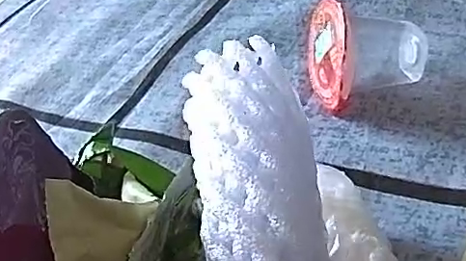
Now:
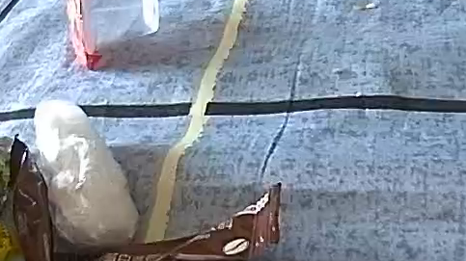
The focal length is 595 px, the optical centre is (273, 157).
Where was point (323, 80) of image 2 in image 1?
out of view
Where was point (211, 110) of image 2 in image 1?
out of view
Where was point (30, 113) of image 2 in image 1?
hidden
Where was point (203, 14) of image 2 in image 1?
out of view
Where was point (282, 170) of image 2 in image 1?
out of view
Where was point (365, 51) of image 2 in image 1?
out of view
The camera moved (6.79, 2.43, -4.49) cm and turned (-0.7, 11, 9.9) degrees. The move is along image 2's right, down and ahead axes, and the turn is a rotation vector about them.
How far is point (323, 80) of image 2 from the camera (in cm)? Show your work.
Same point in image 1: out of view, so can't triangulate
Depth ~ 24.7 cm
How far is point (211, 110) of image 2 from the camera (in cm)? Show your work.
Same point in image 1: out of view, so can't triangulate
Depth ~ 24.9 cm
